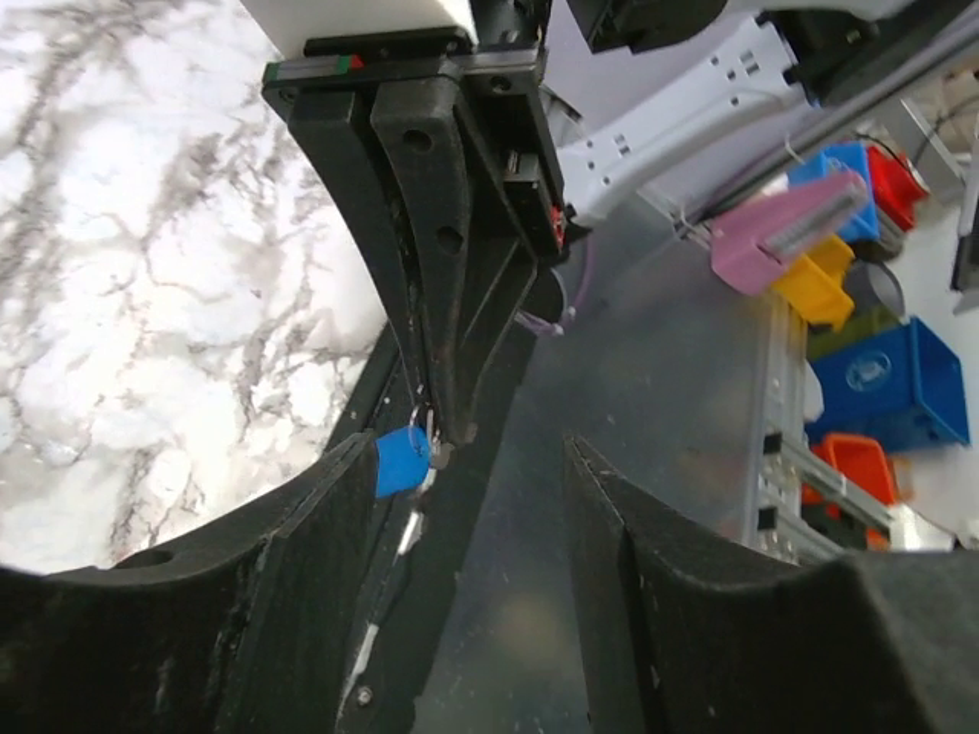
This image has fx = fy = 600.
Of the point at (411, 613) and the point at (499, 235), the point at (411, 613) is lower.
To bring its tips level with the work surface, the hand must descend 14.1 inches.
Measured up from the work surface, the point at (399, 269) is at 12.8 inches.
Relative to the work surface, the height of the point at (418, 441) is 11.6 inches.
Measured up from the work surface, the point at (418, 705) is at 0.0 inches.
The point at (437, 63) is 14.9 inches above the work surface.
